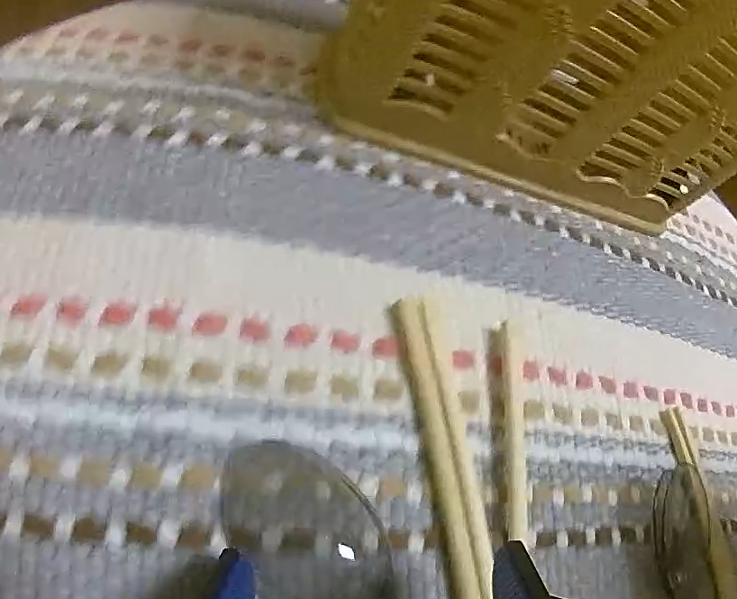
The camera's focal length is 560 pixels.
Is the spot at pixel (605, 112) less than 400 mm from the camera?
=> Yes.
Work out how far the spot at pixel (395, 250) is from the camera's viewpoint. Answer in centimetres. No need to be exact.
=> 18 cm.
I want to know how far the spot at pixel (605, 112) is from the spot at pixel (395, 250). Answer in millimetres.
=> 99 mm.
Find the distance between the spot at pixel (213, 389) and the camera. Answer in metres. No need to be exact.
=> 0.14 m.
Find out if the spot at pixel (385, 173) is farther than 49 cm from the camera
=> No.
